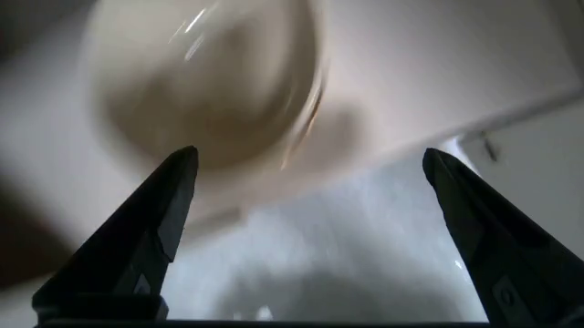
(1) I'm wondering how far point (200, 15) is from point (69, 78). Give it in centimetres.
Solution: The direct distance between point (69, 78) and point (200, 15) works out to 16.3cm.
(2) Taking depth into account, what's the distance between the bowl seen at (210, 91) and point (306, 260)? Give it in centimetres.
Solution: A straight line from the bowl seen at (210, 91) to point (306, 260) would be 47.0cm long.
(3) What's nearer the camera in this picture, the bowl seen at (210, 91) or point (363, 52)?
Solution: In the comparison between the bowl seen at (210, 91) and point (363, 52), the closer to the camera is point (363, 52).
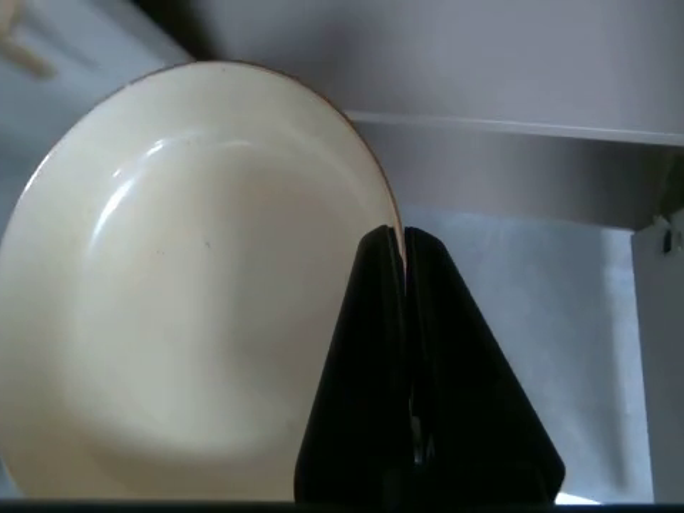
(4) I'm wondering how far the plate seen at (183, 285) is from point (223, 441). Give it in centimetres.
Solution: The direct distance between point (223, 441) and the plate seen at (183, 285) works out to 5.6cm.
(5) Taking depth into account, what's the distance between point (604, 217) and point (254, 341)? Give it in centimetres.
Solution: A straight line from point (604, 217) to point (254, 341) would be 52.5cm long.
(6) What's nearer the camera in this picture, point (679, 295) or point (143, 295)?
Solution: In the comparison between point (679, 295) and point (143, 295), the closer to the camera is point (143, 295).
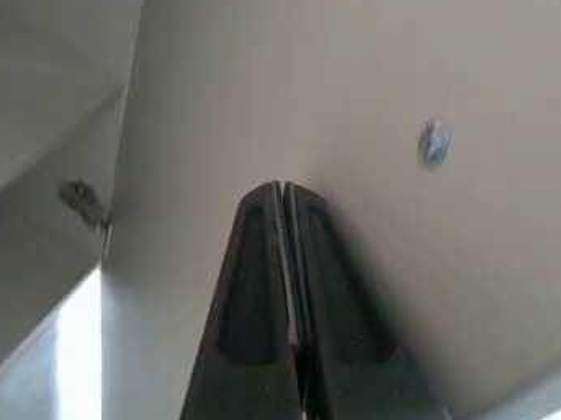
(7) I'm wondering how far point (285, 125) is from point (326, 85). Give it in centimetres.
Solution: The direct distance between point (326, 85) and point (285, 125) works out to 2.2cm.
(8) Taking depth into account, what's the distance between point (375, 35) and point (76, 237)? Give it in centimetres.
Solution: A straight line from point (375, 35) to point (76, 237) would be 58.0cm long.
(9) What's nearer the camera in this picture, point (58, 85) or point (326, 85)?
Solution: In the comparison between point (58, 85) and point (326, 85), the closer to the camera is point (326, 85).
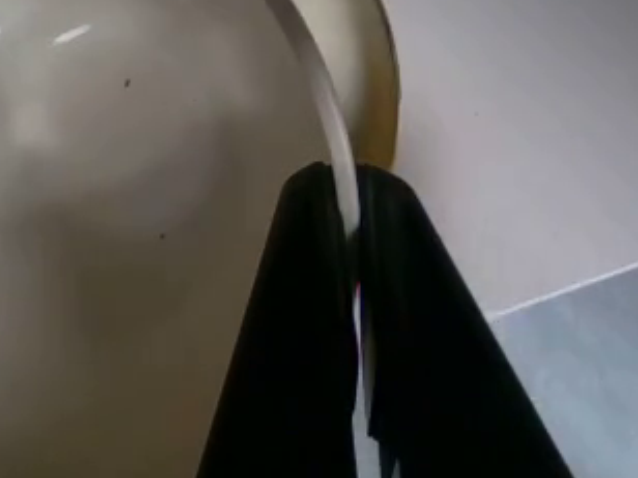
(10) I'm wondering how far point (583, 25) is from point (467, 183). Give it in centimetres.
Solution: The direct distance between point (467, 183) and point (583, 25) works out to 5.4cm.
(11) Taking depth into account, what's the distance between point (17, 361) and point (574, 185)? Give it in centimetres.
Solution: A straight line from point (17, 361) to point (574, 185) would be 15.7cm long.
(12) What's nearer the camera in this picture, point (195, 327) or point (498, 307)?
Solution: In the comparison between point (195, 327) and point (498, 307), the closer to the camera is point (195, 327).
